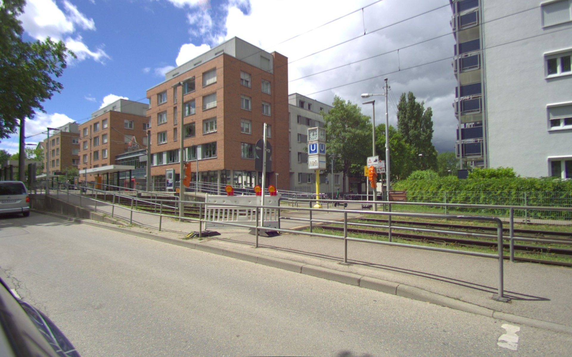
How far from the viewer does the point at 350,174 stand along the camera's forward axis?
48548 mm

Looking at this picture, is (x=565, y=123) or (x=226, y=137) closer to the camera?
(x=565, y=123)

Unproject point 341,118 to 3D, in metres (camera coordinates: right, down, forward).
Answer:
(7.83, -7.49, 38.67)

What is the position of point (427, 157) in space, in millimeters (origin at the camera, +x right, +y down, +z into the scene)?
(36909, -4933, 75066)

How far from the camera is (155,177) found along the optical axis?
44.9 meters

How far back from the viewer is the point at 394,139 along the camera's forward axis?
2051 inches

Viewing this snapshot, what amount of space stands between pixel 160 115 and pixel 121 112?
1907 cm

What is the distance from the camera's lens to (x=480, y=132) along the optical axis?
1862 cm

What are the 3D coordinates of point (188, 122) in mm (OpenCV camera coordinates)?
(-11751, -6692, 37350)

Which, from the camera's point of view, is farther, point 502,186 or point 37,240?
point 502,186

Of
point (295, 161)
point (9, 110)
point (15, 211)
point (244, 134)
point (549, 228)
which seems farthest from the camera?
point (295, 161)

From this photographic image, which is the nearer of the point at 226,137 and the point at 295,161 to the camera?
the point at 226,137

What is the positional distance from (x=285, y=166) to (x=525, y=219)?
1198 inches

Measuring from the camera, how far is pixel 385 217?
41.6ft

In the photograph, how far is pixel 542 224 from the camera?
9969 mm

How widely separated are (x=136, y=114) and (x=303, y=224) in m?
57.8

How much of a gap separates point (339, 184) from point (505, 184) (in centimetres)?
4111

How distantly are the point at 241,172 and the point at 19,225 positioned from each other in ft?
81.4

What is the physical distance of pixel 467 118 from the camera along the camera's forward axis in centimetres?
2079

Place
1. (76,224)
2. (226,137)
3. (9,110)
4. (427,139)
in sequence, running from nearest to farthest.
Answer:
(76,224) < (9,110) < (226,137) < (427,139)

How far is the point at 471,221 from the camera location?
11243 millimetres

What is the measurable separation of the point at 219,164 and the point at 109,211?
20.5m

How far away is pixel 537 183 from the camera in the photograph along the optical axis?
1138 cm
